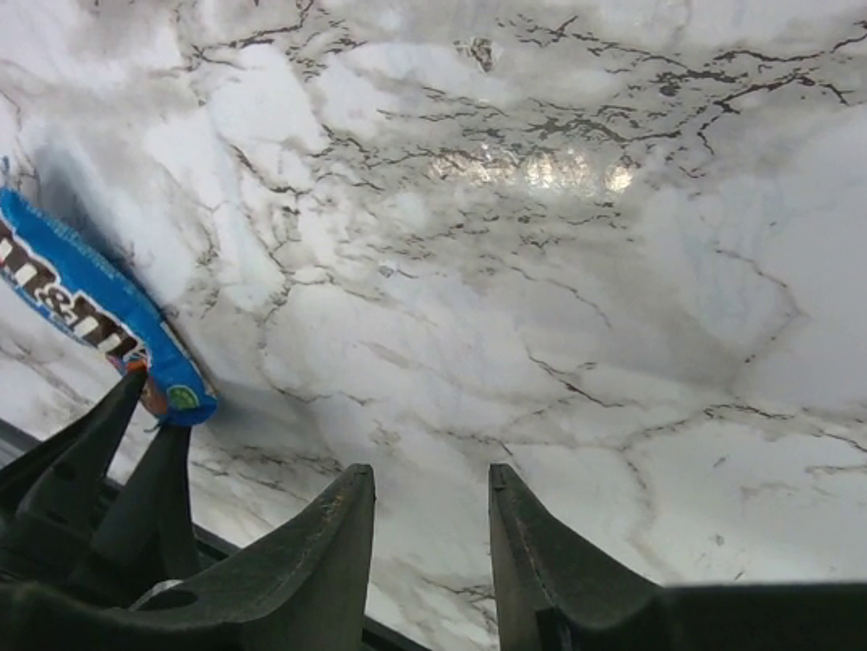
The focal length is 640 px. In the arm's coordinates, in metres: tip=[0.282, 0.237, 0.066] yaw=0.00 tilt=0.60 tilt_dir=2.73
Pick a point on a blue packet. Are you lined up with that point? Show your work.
Blue packet: pixel (57, 274)
Where the gripper would land if lowered vertically: (528, 369)
Gap right in the image ≈ -0.191 m
Gap up in the image ≈ -0.004 m
Image right, in the arm's axes = (cos(yaw), sin(yaw)) = (cos(0.00), sin(0.00)) = (1.000, 0.000)
Image up, in the arm's axes = (-sin(yaw), cos(yaw)) = (0.000, 1.000)
Move = gap right × image right + gap up × image up = -0.191 × (1.000, 0.000) + (-0.004) × (0.000, 1.000) = (-0.191, -0.004) m
New position = tip + move = (0.282, 0.237) + (-0.191, -0.004) = (0.091, 0.233) m
Length of the move = √((-0.191)² + (-0.004)²) = 0.191 m
Lined up (within 0.02 m)? 0.191 ≥ 0.02, so no
